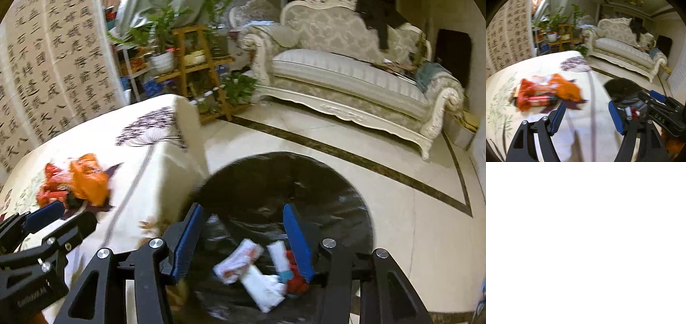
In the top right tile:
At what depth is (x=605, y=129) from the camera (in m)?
0.13

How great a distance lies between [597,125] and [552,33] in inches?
51.12

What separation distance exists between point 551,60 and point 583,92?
215mm

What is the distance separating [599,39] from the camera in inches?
51.68

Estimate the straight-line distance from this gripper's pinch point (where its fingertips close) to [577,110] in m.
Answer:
0.04

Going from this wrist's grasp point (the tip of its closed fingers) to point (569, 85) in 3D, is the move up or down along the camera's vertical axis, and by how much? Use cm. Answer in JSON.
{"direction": "up", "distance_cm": 3.1}

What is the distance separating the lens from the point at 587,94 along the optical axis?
0.617ft

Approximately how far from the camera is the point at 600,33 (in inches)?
56.97

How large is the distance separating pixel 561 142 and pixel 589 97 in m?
0.12

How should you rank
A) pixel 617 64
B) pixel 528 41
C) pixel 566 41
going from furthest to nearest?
pixel 617 64 > pixel 566 41 > pixel 528 41

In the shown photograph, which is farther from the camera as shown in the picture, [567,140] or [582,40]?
[582,40]

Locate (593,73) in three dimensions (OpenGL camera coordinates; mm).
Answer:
(20, 33, -249)

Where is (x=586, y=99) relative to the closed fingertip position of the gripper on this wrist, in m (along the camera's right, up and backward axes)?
(-0.002, -0.002, -0.048)

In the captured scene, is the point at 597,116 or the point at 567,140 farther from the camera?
the point at 597,116

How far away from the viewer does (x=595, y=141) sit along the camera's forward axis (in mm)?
112

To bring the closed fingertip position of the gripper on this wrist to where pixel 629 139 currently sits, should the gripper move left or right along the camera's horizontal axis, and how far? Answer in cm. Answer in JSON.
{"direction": "right", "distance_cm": 3.7}

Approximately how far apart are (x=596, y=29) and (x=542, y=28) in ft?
3.49

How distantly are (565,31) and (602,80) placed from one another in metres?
0.99

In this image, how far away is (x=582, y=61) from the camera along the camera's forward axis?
0.983 ft

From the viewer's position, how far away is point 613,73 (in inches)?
52.79

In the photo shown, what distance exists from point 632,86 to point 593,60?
133.0cm

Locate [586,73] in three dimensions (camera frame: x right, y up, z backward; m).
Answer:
(-0.002, 0.035, -0.249)

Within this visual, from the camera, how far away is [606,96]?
0.19 metres

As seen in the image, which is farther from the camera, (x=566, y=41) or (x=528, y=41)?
(x=566, y=41)

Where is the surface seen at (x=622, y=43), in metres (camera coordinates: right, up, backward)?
(0.730, 0.841, -1.301)

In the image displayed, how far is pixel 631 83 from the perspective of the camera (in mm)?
356

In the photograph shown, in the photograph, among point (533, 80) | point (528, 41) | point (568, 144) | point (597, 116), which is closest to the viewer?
point (568, 144)
